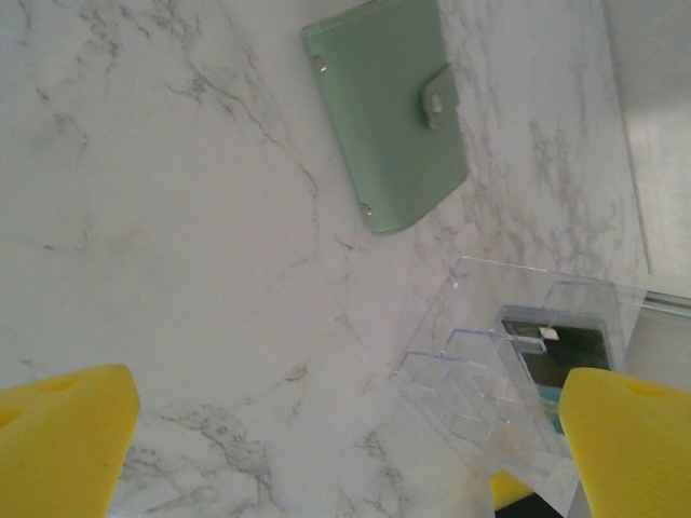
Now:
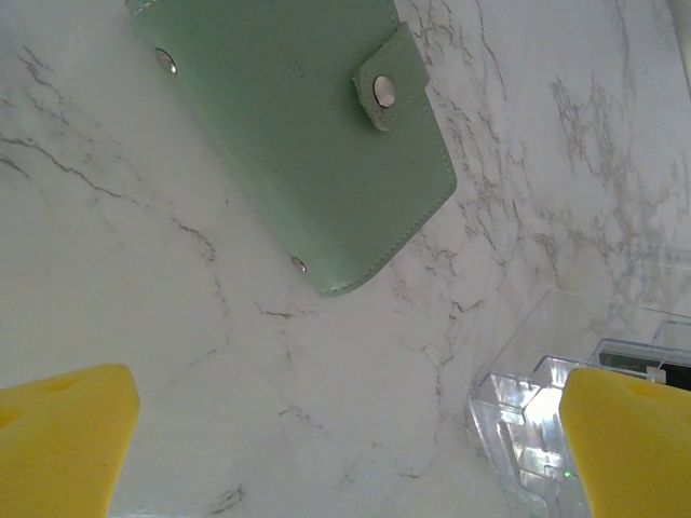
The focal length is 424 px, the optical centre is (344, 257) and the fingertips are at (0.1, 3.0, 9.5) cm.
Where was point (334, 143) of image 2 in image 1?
[404, 131]
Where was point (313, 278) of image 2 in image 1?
[372, 222]
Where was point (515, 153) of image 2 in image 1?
[501, 168]
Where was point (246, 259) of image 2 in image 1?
[333, 201]
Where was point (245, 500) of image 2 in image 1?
[306, 377]
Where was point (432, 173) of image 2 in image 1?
[455, 163]
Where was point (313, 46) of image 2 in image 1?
[401, 68]
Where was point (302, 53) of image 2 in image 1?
[395, 71]
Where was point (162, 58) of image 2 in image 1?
[317, 62]
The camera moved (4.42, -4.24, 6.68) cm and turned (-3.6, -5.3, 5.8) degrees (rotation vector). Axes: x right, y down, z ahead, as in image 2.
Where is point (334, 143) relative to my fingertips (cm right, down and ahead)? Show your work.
Same point in image 1: (404, 131)
Lens distortion: small
Corrected for the turn = (404, 131) rotated by (3.6, 5.3, -5.8) degrees = (431, 91)
Parallax in x = 431 - 334 = 97 px
Pixels from centre = 431 - 344 = 87 px
Depth = (focal length * move right - pixels from centre * move ahead) / parallax = (424 * 4.42 - 87 * 6.68) / 97 = (1874.08 - 581.16) / 97 = 1292.92 / 97 = 13.3 cm
Right of the camera = (x - centre x) * depth / focal length = (334 - 344) * 13.3 / 424 = -0.3 cm
Down from the camera = (y - centre y) * depth / focal length = (143 - 257) * 13.3 / 424 = -3.6 cm
Offset = (right, down, depth) - fingertips = (-0.3, -3.6, 13.3) - (0.1, 3.0, 9.5) = (-0.4, -6.6, 3.8) cm
If I closed now, would that point be between the fingertips? no
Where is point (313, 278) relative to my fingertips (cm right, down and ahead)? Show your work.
Same point in image 1: (372, 222)
Lens distortion: small
Corrected for the turn = (372, 222) rotated by (3.6, 5.3, -5.8) degrees = (407, 190)
Parallax in x = 407 - 313 = 94 px
Pixels from centre = 407 - 344 = 63 px
Depth = (focal length * move right - pixels from centre * move ahead) / parallax = (424 * 4.42 - 63 * 6.68) / 94 = (1874.08 - 420.84) / 94 = 1453.24 / 94 = 15.5 cm
Right of the camera = (x - centre x) * depth / focal length = (313 - 344) * 15.5 / 424 = -1.1 cm
Down from the camera = (y - centre y) * depth / focal length = (278 - 257) * 15.5 / 424 = 0.8 cm
Offset = (right, down, depth) - fingertips = (-1.1, 0.8, 15.5) - (0.1, 3.0, 9.5) = (-1.2, -2.2, 6.0) cm
If I closed now, would that point be between the fingertips? no
